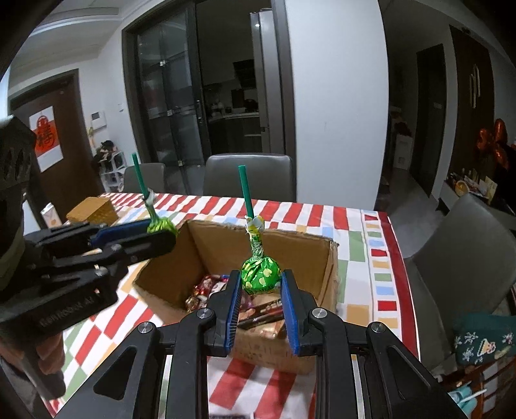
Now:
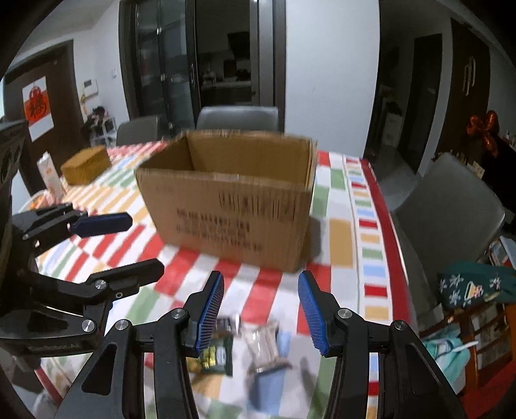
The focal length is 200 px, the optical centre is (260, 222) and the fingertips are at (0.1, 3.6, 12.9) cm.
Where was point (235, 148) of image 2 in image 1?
[245, 240]
